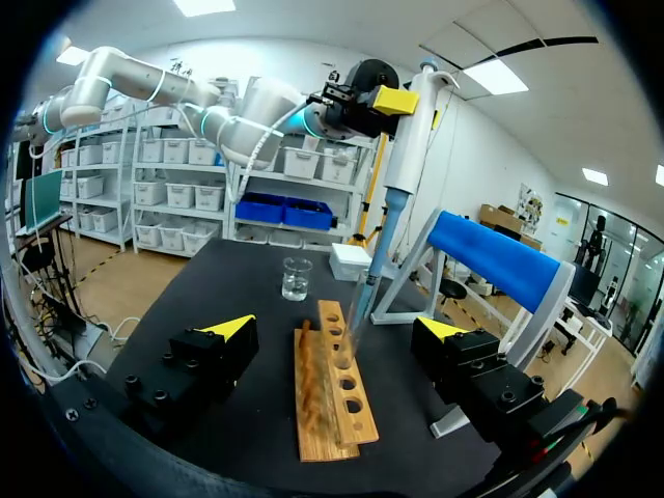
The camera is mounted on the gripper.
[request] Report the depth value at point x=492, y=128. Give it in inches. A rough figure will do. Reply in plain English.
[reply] The distance from the camera to point x=492, y=128 is 97 in.
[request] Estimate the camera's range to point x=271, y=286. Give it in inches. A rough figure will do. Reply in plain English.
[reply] From the lens, point x=271, y=286 is about 20 in away.
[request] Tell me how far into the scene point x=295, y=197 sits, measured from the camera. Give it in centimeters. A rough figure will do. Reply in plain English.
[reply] The distance between the lens and point x=295, y=197 is 235 cm.
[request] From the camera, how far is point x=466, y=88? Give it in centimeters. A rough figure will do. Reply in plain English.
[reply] Point x=466, y=88 has a depth from the camera of 194 cm.
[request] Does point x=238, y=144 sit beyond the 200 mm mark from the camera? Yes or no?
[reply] Yes.
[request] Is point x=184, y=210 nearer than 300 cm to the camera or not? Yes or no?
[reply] Yes.
